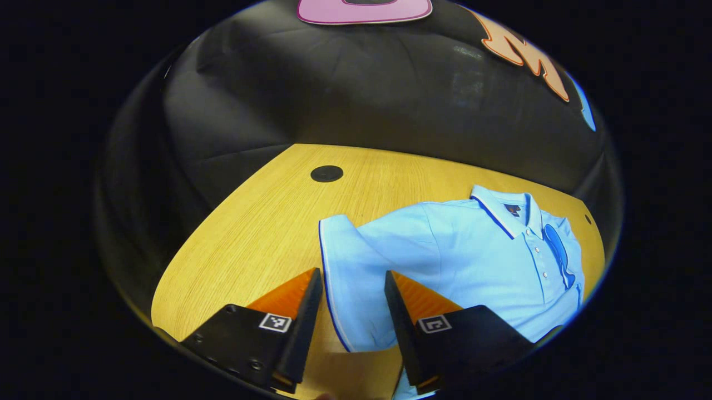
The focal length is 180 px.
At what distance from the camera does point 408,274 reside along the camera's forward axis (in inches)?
5.57

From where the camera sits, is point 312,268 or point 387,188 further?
point 387,188

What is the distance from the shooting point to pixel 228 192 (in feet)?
1.412

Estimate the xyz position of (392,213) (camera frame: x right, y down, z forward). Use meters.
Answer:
(0.042, 0.011, 0.202)

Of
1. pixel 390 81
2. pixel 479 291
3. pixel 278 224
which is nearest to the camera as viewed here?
pixel 479 291

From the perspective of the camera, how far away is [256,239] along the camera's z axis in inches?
6.51

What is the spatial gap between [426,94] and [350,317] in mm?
374

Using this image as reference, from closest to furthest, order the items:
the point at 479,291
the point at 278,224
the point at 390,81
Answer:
the point at 479,291, the point at 278,224, the point at 390,81

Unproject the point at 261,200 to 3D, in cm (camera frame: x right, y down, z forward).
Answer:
(-12.8, -0.7, 21.6)

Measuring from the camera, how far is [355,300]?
0.390 feet

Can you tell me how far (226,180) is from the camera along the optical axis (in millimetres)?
407

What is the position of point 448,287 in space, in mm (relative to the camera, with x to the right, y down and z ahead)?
(82, 84, 128)

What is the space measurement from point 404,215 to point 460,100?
0.903 feet

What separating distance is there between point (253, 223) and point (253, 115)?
12.16 inches

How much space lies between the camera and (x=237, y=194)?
22.5cm

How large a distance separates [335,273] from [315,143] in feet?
1.098

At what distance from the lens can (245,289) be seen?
0.390 ft

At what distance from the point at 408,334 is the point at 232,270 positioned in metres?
0.162

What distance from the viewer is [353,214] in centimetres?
20.8

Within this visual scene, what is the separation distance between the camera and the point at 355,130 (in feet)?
1.103

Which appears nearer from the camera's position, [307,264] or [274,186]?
[307,264]

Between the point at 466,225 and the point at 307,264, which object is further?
the point at 466,225

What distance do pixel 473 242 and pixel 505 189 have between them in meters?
0.228
